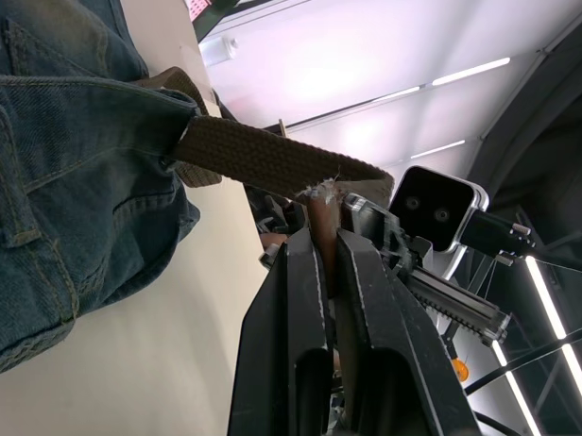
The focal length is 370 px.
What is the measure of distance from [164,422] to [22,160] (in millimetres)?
171

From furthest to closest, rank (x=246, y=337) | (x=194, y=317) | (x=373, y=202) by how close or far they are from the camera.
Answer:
(x=194, y=317) → (x=373, y=202) → (x=246, y=337)

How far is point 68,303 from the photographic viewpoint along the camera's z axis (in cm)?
16.5

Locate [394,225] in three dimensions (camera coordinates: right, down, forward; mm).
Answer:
(42, 3, 153)

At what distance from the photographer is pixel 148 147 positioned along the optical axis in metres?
0.22

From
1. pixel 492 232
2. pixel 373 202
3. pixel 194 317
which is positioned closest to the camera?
pixel 373 202

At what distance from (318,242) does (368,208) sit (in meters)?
0.05

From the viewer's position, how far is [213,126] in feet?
0.57

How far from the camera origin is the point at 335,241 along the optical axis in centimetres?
8.9

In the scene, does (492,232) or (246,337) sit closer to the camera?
(246,337)

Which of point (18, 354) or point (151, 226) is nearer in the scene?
point (18, 354)

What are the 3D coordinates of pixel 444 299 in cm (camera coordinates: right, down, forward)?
(6.6, 3.5, 16.1)

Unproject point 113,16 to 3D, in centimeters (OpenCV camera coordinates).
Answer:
(-14.7, -16.7, 30.8)

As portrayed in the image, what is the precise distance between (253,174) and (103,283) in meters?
0.11

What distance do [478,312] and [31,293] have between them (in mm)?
184

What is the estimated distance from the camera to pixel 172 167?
0.814ft

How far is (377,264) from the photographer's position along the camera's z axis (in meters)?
0.08

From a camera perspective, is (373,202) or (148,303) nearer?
(373,202)

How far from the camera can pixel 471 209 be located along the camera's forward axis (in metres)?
0.20

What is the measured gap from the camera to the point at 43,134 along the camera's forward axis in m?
0.16

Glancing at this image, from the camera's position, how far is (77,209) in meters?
0.18

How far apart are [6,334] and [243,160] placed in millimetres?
110

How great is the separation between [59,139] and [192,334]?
18.4cm
